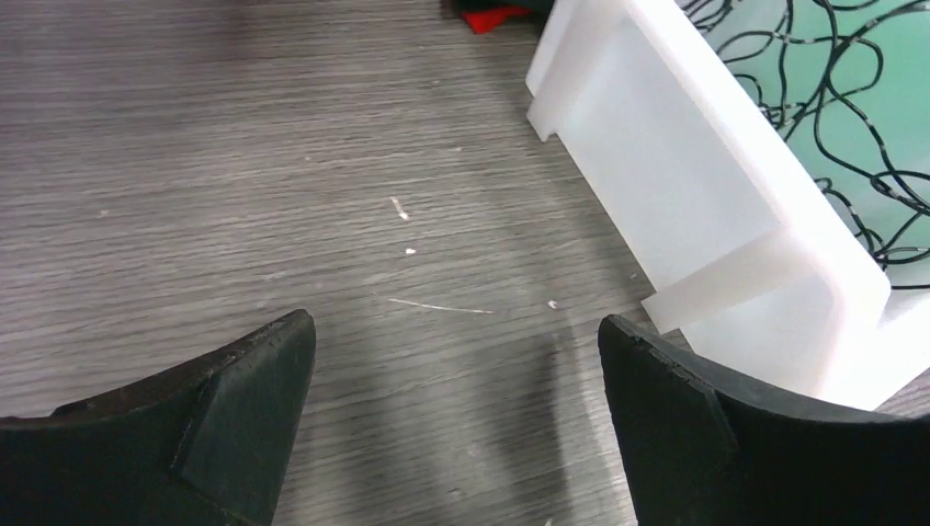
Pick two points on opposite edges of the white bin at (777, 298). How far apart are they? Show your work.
Physical size ≈ 16.4 cm
Edge pixels: (546, 29), (877, 405)
Apparent size = √((877 - 546)² + (405 - 29)²) = 501 px
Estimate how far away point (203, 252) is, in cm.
16.2
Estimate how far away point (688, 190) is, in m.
0.145
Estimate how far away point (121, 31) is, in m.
0.189
